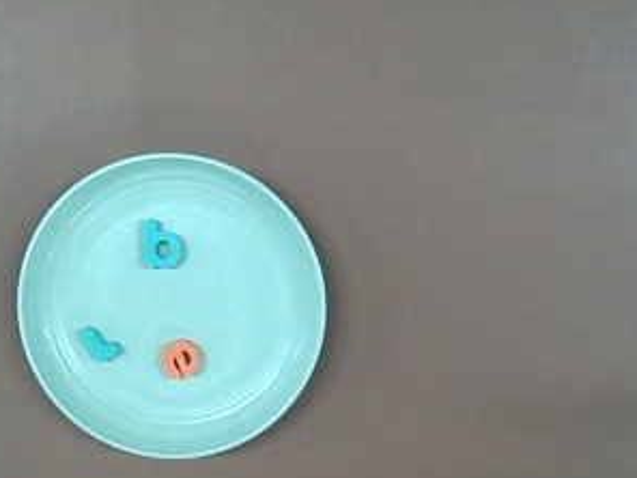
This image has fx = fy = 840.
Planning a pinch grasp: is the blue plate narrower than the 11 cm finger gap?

no

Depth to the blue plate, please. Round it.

Roughly 55 cm from the viewpoint.

